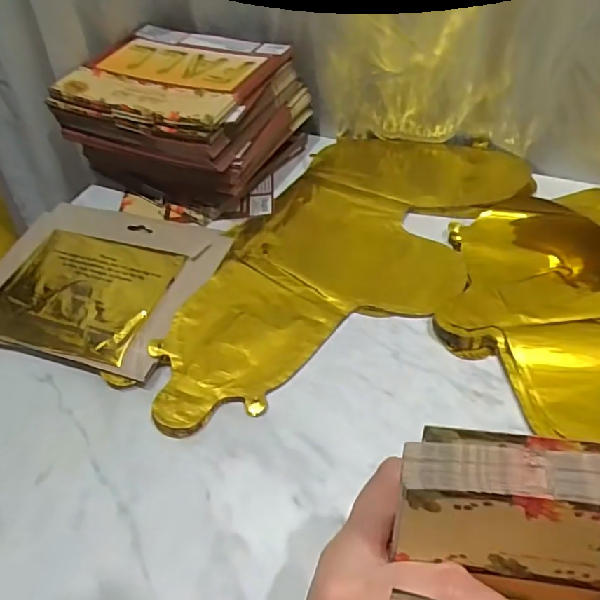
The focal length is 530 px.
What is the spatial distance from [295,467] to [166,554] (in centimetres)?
9.4

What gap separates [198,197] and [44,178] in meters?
0.21

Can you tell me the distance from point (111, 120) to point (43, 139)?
121 millimetres

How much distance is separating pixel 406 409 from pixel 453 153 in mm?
349

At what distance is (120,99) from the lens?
1.665 feet

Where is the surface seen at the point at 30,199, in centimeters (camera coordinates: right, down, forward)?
(-33.6, -12.5, 66.3)

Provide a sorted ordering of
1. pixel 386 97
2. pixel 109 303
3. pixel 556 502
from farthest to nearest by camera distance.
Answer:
1. pixel 386 97
2. pixel 109 303
3. pixel 556 502

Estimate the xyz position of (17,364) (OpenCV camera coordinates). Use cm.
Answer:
(-21.8, 5.0, 41.2)

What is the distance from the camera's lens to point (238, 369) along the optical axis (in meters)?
0.40

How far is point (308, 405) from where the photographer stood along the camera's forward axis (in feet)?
1.26

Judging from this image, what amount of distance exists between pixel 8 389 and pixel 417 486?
1.141 feet

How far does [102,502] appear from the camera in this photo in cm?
34.6

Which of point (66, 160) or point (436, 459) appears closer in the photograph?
point (436, 459)

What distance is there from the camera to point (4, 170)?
0.65 metres

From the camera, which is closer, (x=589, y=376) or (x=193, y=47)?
(x=589, y=376)

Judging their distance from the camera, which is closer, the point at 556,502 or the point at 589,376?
the point at 556,502

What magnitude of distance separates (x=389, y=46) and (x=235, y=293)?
0.945 feet

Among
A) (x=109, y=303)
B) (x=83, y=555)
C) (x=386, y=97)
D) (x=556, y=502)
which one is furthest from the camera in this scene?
(x=386, y=97)

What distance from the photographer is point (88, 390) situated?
403 millimetres

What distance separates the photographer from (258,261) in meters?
0.48

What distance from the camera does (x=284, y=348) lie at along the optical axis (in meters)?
0.41

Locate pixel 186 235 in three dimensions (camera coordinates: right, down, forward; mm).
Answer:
(-108, -61, 507)

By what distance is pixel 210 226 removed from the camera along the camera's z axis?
0.53 m
